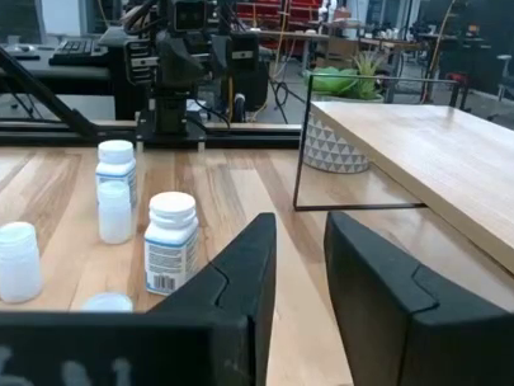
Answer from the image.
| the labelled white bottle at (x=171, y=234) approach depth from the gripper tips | 21 cm |
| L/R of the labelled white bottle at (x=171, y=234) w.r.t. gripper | Left |
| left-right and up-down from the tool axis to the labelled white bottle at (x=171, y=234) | Left 9 cm, down 13 cm |
